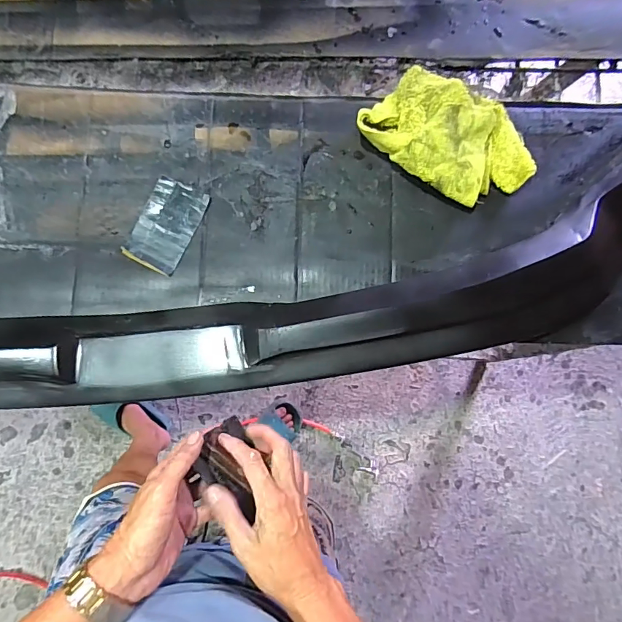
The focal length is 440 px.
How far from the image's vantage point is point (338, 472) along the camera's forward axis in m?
1.30

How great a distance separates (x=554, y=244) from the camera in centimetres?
52.5

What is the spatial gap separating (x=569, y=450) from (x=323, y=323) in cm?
126.8

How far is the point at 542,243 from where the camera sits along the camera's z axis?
1.751ft

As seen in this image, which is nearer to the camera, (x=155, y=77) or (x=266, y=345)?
(x=266, y=345)

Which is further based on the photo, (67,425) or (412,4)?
(67,425)

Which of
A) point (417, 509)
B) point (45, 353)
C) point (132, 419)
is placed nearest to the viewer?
point (45, 353)

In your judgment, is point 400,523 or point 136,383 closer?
point 136,383

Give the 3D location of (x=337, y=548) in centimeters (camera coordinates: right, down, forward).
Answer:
(7.7, 68.8, 127.3)

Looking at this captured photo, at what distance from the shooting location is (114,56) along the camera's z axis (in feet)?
1.94

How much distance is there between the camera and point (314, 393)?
1.31 meters

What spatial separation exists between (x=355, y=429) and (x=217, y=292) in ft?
2.90

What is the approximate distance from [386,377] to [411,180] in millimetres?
863

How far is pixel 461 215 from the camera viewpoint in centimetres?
56.9

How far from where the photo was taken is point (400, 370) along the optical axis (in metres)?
1.35

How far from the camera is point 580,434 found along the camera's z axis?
139.8 cm

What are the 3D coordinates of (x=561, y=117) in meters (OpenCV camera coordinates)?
(0.338, -0.261, 0.595)

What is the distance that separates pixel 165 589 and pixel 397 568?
1105 millimetres

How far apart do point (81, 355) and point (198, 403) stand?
2.745 feet

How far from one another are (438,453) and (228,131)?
112.7 centimetres

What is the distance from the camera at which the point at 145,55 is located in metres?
0.59

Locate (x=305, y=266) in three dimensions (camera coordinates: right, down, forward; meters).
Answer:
(-0.007, -0.056, 0.562)

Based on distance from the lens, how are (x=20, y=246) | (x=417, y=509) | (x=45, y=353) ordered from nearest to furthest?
(x=45, y=353) → (x=20, y=246) → (x=417, y=509)
